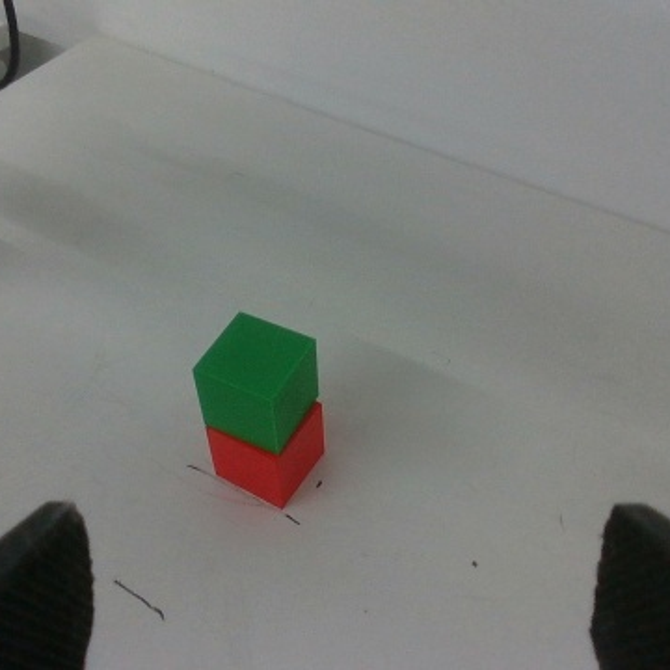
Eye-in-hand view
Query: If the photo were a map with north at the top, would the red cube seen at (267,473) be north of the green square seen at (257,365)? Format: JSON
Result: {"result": "no"}
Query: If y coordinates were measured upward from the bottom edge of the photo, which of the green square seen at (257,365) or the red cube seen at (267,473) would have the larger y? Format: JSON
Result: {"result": "the green square"}
